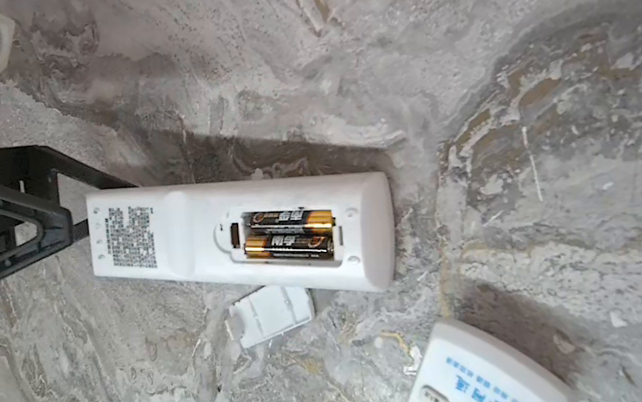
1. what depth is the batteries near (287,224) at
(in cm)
24.9 centimeters or so.
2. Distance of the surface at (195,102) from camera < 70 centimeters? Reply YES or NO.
YES
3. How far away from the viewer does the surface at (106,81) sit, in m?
It's 0.362 meters away.
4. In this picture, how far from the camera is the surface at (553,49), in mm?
Approximately 204 millimeters.
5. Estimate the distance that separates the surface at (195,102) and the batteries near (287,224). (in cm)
Roughly 10.8 centimeters.
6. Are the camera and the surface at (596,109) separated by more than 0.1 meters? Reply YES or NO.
YES
